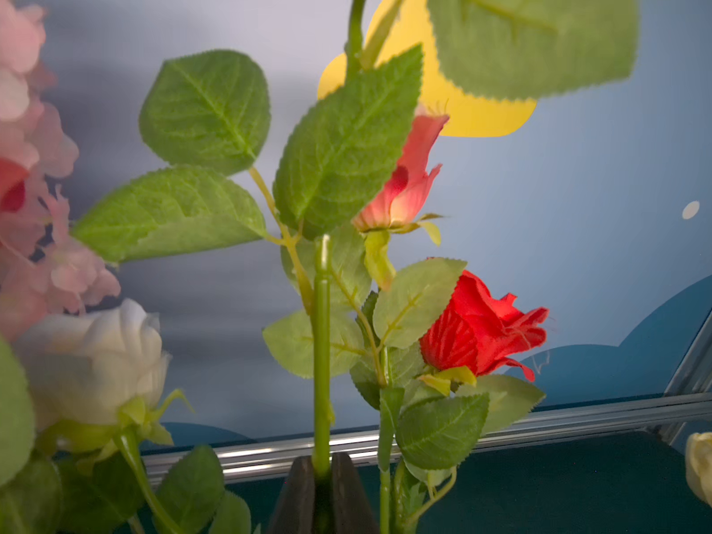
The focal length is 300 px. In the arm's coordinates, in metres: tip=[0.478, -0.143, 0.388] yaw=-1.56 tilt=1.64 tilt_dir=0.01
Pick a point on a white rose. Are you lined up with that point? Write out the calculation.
White rose: pixel (93, 358)
Spot straight below the gripper: (324, 453)
Offset right in the image: about -0.094 m
Offset up in the image: about 0.032 m
Image right, in the arm's axes = (cos(yaw), sin(yaw)) = (cos(-1.56), sin(-1.56)) = (0.011, -1.000)
Image up, in the arm's axes = (-sin(yaw), cos(yaw)) = (1.000, 0.011)
Move = offset right * image right + offset up * image up = -0.094 * (0.011, -1.000) + 0.032 * (1.000, 0.011) = (0.031, 0.094) m
Target = tip + move = (0.478, -0.143) + (0.031, 0.094) = (0.509, -0.049) m
Length of the move = sqrt(0.031^2 + 0.094^2) = 0.099 m
Lined up (within 0.02 m)? 0.099 >= 0.02, so no
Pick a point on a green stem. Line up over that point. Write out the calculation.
Green stem: pixel (126, 440)
Spot straight below the gripper: (324, 453)
Offset right in the image: about -0.086 m
Offset up in the image: about 0.027 m
Image right, in the arm's axes = (cos(yaw), sin(yaw)) = (cos(-1.56), sin(-1.56)) = (0.011, -1.000)
Image up, in the arm's axes = (-sin(yaw), cos(yaw)) = (1.000, 0.011)
Move = offset right * image right + offset up * image up = -0.086 * (0.011, -1.000) + 0.027 * (1.000, 0.011) = (0.026, 0.086) m
Target = tip + move = (0.478, -0.143) + (0.026, 0.086) = (0.504, -0.057) m
Length of the move = sqrt(0.026^2 + 0.086^2) = 0.090 m
Lined up before the move (within 0.02 m)? 0.090 >= 0.02, so no
